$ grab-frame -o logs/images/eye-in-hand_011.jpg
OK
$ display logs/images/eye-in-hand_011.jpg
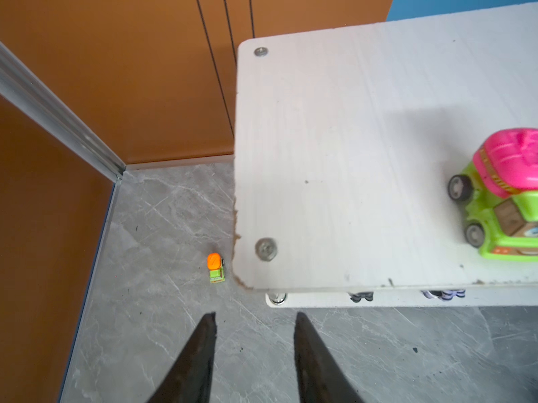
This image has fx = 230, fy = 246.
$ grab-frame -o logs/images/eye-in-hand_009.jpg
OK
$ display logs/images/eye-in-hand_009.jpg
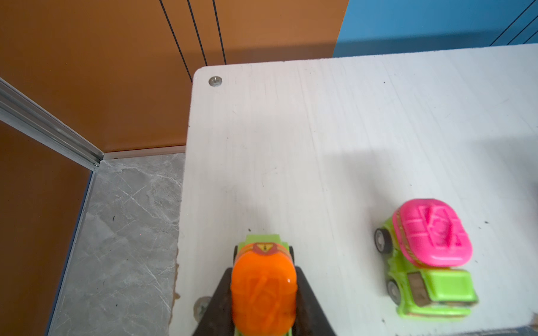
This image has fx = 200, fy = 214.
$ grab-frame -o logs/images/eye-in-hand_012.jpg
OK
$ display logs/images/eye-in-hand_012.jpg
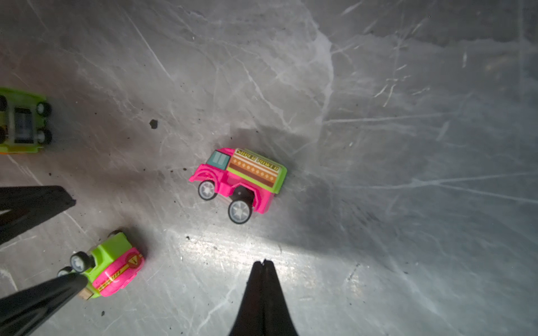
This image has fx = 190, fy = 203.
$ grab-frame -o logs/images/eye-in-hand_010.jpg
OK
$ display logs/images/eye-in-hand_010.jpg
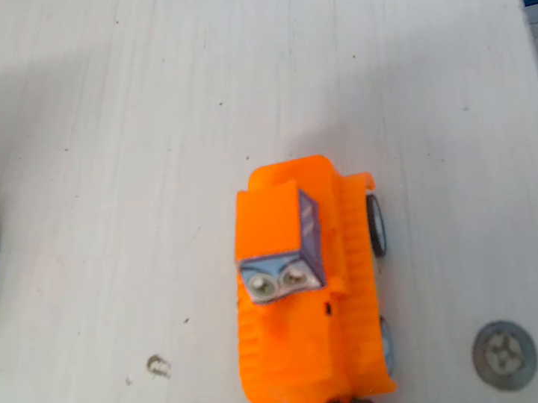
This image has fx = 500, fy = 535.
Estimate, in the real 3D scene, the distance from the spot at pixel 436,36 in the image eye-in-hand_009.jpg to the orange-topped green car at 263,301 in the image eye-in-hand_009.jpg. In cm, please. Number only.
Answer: 51.3
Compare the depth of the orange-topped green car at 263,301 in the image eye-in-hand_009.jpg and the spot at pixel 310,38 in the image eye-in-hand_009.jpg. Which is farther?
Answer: spot at pixel 310,38 in the image eye-in-hand_009.jpg
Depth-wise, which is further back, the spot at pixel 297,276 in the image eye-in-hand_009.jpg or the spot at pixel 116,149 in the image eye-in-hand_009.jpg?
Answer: spot at pixel 116,149 in the image eye-in-hand_009.jpg
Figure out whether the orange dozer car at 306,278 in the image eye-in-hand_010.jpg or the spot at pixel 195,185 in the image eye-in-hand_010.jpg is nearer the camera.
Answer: orange dozer car at 306,278 in the image eye-in-hand_010.jpg
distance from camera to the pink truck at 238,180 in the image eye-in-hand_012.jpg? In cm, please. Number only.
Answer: 10.6
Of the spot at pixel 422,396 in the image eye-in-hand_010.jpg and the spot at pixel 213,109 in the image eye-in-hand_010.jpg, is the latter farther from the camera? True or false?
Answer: True
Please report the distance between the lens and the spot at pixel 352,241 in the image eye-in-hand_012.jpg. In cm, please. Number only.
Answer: 12.0
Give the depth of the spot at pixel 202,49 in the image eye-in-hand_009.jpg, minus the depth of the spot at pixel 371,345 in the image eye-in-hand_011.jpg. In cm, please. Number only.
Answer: -6.5
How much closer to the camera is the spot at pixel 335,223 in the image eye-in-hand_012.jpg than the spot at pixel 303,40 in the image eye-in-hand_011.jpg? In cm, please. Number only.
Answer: 7.3
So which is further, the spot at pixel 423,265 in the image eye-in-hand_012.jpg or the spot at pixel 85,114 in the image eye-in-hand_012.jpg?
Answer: spot at pixel 85,114 in the image eye-in-hand_012.jpg
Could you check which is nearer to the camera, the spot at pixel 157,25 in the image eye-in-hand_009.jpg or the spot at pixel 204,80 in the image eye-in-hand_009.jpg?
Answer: spot at pixel 204,80 in the image eye-in-hand_009.jpg
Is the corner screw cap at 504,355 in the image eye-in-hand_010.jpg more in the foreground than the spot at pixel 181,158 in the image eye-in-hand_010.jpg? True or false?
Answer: True
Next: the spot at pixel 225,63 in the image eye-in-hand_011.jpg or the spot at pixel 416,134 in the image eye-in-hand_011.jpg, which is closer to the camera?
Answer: spot at pixel 416,134 in the image eye-in-hand_011.jpg
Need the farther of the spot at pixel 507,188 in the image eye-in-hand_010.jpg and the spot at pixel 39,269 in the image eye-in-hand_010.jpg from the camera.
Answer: spot at pixel 39,269 in the image eye-in-hand_010.jpg
